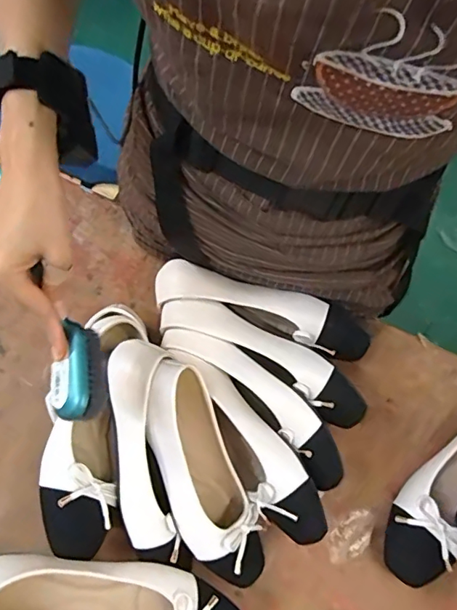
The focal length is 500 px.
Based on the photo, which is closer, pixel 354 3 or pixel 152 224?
pixel 354 3

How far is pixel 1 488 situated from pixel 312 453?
0.35m

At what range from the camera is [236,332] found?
21.90 inches

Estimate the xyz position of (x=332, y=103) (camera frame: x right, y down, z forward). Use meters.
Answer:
(0.055, -0.107, 0.287)

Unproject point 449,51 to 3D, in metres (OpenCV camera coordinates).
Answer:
(0.092, -0.106, 0.232)

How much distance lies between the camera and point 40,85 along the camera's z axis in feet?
1.16

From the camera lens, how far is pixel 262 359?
550mm

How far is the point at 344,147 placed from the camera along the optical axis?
0.32 meters

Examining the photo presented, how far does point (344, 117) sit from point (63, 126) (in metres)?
0.21

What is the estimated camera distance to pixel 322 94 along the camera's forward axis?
0.927 ft

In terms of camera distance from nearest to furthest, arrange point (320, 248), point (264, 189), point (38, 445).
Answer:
point (264, 189) → point (320, 248) → point (38, 445)

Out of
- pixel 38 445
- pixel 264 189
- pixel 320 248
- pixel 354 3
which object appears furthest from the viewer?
pixel 38 445

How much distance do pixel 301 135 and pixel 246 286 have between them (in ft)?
0.85

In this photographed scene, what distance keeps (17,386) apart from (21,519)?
15.4cm

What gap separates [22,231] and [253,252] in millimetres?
215

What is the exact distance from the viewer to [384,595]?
0.54 m

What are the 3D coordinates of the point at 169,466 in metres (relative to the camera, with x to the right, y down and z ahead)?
(-0.058, 0.158, 0.466)

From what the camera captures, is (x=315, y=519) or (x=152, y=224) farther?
(x=152, y=224)

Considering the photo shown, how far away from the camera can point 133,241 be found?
679mm

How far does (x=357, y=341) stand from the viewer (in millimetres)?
587

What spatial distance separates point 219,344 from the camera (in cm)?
55.3

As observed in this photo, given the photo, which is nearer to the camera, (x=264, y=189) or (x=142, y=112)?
(x=264, y=189)

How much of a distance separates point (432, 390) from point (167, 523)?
376 millimetres
